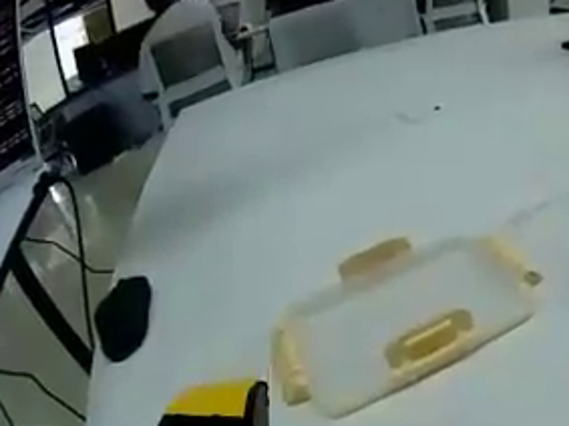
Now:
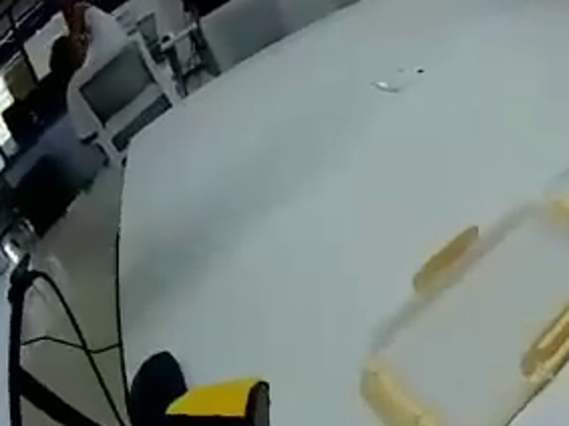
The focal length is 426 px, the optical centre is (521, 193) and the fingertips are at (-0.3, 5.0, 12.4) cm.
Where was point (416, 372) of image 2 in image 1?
[319, 345]
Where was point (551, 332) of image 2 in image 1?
[421, 334]
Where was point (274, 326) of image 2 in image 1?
[232, 283]
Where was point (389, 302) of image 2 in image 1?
[321, 284]
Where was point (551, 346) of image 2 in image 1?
[421, 347]
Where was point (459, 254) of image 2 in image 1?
[386, 259]
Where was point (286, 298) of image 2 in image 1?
[250, 264]
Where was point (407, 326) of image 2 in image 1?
[332, 308]
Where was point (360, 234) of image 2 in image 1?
[327, 228]
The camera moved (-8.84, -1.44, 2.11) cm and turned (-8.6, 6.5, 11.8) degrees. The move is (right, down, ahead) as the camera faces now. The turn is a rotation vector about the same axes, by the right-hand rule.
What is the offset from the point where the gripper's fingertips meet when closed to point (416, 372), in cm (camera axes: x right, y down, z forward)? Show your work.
In image 1: (319, 345)
Lens distortion: too large to triangulate
Estimated depth ≈ 24.6 cm
Right of the camera ≈ -6.6 cm
Down from the camera ≈ 11.3 cm
Offset = (right, down, depth) − fingertips = (-6.6, 11.3, 24.6) − (-0.3, 5.0, 12.4) = (-6.3, 6.3, 12.2) cm
Is that point where the fingertips would close? no
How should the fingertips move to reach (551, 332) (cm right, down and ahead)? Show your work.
In image 1: (421, 334)
Lens distortion: small
Without the rotation = (421, 334) rotated by (8.6, -6.5, -11.8) degrees = (399, 291)
Parallax in x = 399 − 551 = -152 px
Pixels from centre = 399 − 521 = -122 px
Depth = (focal length × move right − pixels from centre × move ahead) / parallax = (426 × (-8.84) − (-122) × 2.11) / (-152) = (-3765.84 − (-257.42)) / (-152) = -3508.42 / (-152) = 23.1 cm
Right of the camera ≈ 1.7 cm
Down from the camera ≈ 7.8 cm
Offset = (right, down, depth) − fingertips = (1.7, 7.8, 23.1) − (-0.3, 5.0, 12.4) = (2.0, 2.8, 10.7) cm
Is that point where the fingertips would close? no
